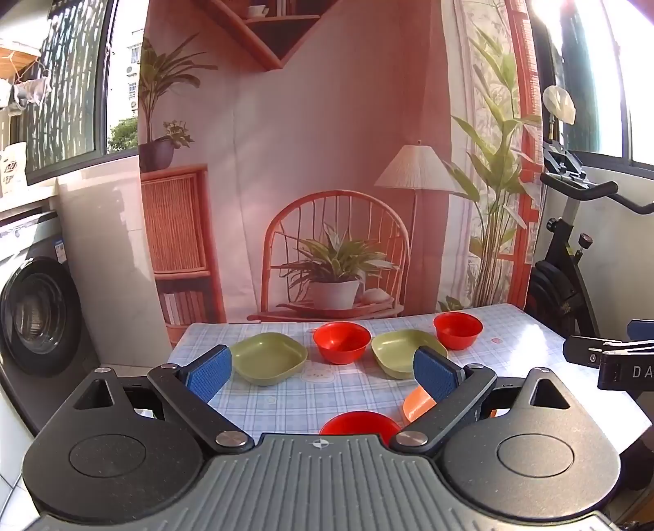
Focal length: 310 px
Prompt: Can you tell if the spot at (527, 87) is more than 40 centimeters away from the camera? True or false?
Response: true

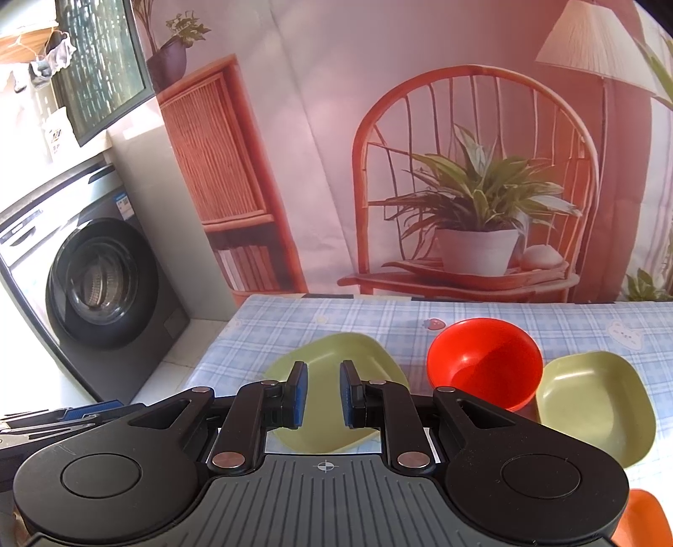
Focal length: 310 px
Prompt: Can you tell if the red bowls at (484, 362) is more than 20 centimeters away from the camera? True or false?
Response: true

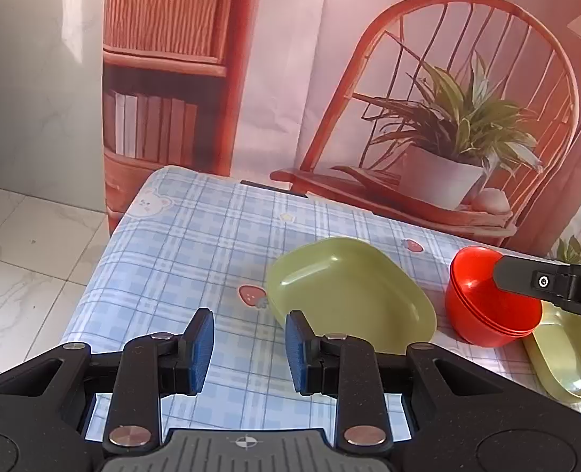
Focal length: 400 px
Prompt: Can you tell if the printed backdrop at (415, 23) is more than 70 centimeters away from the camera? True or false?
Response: false

